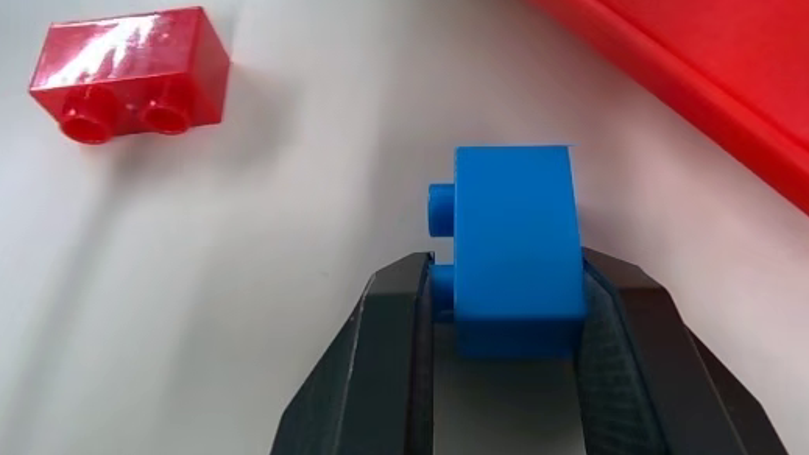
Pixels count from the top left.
To grasp the small blue block, the gripper must open about 1.7 cm.
Lengthwise, the small blue block comes in at around 3.1 cm.
The camera sees the small blue block at a depth of 8.6 cm.
